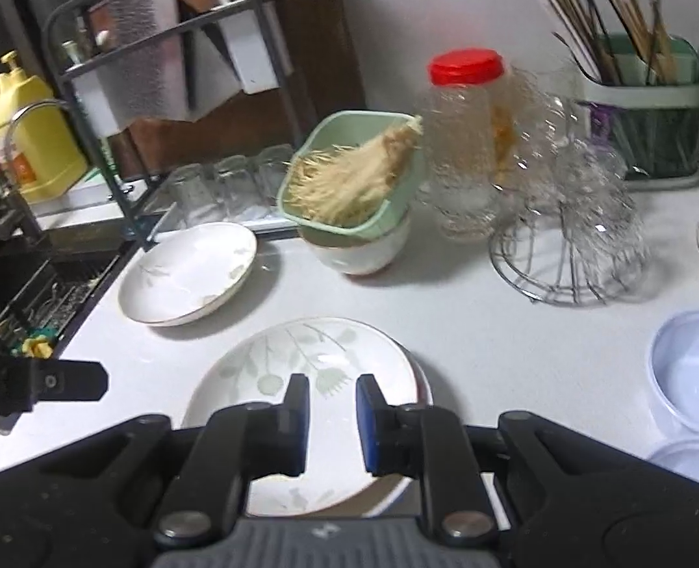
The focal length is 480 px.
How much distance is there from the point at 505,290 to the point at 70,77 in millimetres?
561

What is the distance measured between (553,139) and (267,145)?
14.58 inches

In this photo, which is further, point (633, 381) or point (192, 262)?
point (192, 262)

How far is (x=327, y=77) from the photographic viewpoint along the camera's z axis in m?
0.548

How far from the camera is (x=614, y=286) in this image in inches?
16.32

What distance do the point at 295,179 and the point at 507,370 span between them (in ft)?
0.941

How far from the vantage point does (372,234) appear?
17.10 inches

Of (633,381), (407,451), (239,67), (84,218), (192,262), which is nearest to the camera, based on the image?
(407,451)

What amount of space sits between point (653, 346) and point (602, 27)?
338 mm

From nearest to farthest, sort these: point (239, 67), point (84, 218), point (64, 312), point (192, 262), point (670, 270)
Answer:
point (670, 270) → point (239, 67) → point (192, 262) → point (64, 312) → point (84, 218)

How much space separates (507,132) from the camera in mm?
464

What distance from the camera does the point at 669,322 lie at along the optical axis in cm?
31.4

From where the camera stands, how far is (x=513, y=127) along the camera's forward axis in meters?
0.463

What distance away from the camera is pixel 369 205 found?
0.437m

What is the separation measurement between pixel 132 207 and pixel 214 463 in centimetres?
64.5

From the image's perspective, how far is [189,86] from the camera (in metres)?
0.506

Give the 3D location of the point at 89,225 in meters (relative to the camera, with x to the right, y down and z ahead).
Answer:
(-0.498, -0.109, 0.824)

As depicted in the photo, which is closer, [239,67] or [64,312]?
[239,67]

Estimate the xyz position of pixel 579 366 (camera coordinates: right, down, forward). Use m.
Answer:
(0.191, 0.069, 0.364)

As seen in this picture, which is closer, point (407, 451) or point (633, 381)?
point (407, 451)

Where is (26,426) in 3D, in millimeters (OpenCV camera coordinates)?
(-370, 170, 448)

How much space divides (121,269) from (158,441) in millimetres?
659

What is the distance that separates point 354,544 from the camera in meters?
0.054
